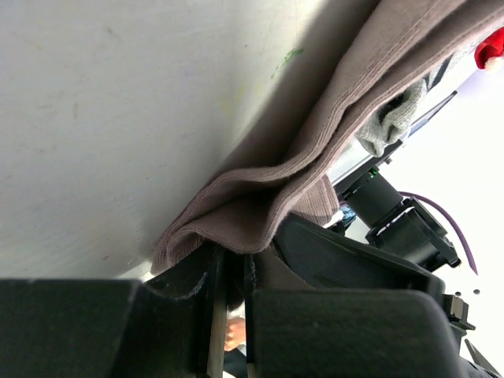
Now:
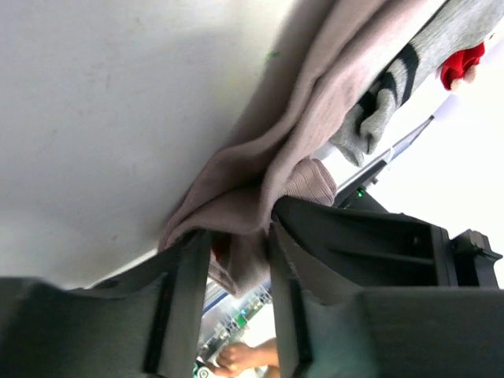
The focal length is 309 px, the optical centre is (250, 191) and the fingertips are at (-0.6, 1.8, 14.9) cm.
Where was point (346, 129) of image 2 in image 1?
[369, 121]
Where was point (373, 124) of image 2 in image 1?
[400, 117]
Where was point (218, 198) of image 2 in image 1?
[218, 208]
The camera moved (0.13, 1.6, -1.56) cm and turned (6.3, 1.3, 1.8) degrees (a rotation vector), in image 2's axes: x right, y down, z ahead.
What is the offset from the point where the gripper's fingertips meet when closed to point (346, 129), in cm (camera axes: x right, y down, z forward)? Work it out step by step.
In image 1: (369, 121)
Lens distortion: small
With the camera's turn undone = (369, 121) rotated by (-6.3, -1.3, -1.8) degrees = (357, 153)
Shift in y = 153 - 129 = 24 px
Pixels from centre = 153 - 191 = -38 px
Depth = (focal length × move down - pixels from centre × move ahead) / shift = (309 × 1.6 - (-38) × (-1.56)) / 24 = (494.4 - 59.28) / 24 = 435.12 / 24 = 18.1 cm
Right of the camera = (x - centre x) × depth / focal length = (346 - 250) × 18.1 / 309 = 5.6 cm
Down from the camera = (y - centre y) × depth / focal length = (129 - 191) × 18.1 / 309 = -3.6 cm
Offset = (right, down, depth) - fingertips = (5.6, -3.6, 18.1) - (-0.6, 1.8, 14.9) = (6.2, -5.4, 3.2) cm
Would closing now pinch that exact spot? no
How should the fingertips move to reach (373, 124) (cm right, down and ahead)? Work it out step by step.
In image 1: (400, 117)
Lens distortion: small
With the camera's turn undone = (400, 117) rotated by (-6.3, -1.3, -1.8) degrees = (387, 148)
Shift in y = 148 - 124 = 24 px
Pixels from centre = 148 - 191 = -43 px
Depth = (focal length × move down - pixels from centre × move ahead) / shift = (309 × 1.6 - (-43) × (-1.56)) / 24 = (494.4 - 67.08) / 24 = 427.32 / 24 = 17.8 cm
Right of the camera = (x - centre x) × depth / focal length = (373 - 250) × 17.8 / 309 = 7.1 cm
Down from the camera = (y - centre y) × depth / focal length = (124 - 191) × 17.8 / 309 = -3.9 cm
Offset = (right, down, depth) - fingertips = (7.1, -3.9, 17.8) - (-0.6, 1.8, 14.9) = (7.7, -5.7, 2.9) cm
Would closing now pinch that exact spot? no
